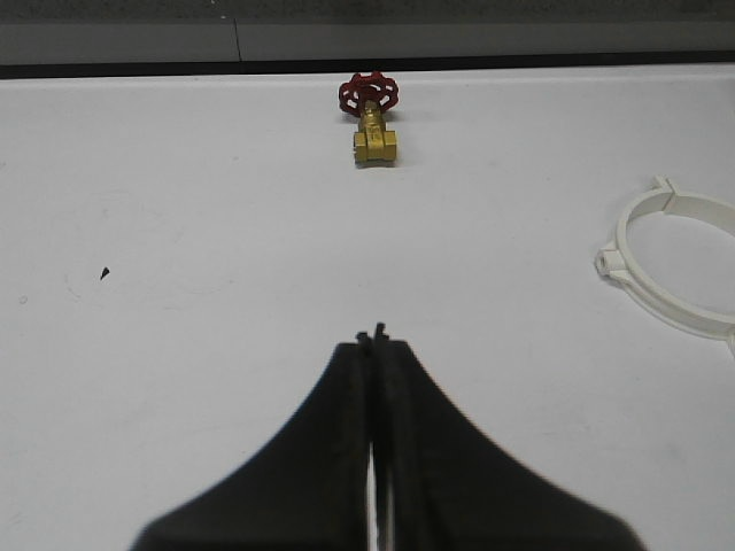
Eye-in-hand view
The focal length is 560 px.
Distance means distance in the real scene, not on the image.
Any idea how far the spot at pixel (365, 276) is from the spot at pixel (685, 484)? 225 mm
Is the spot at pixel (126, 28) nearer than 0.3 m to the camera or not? No
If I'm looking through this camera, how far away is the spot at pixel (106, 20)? 500 mm
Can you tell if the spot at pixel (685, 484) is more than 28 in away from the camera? No
